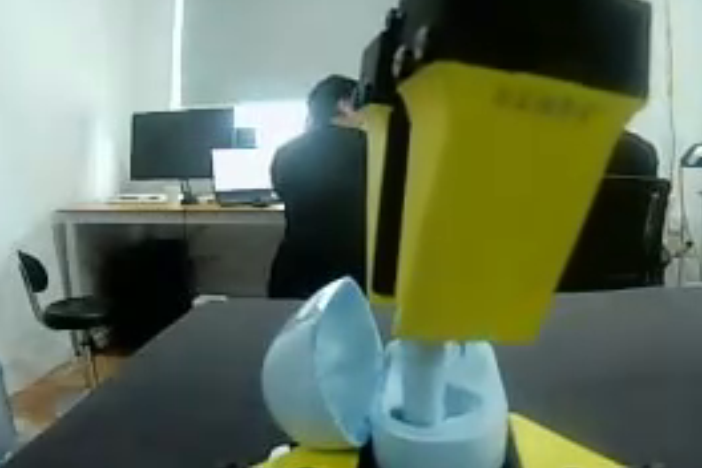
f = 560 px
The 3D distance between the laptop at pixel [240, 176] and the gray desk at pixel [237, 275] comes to 23.3 in.
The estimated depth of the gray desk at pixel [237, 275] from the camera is 101.1 in.
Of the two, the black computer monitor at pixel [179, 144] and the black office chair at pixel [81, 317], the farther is the black computer monitor.
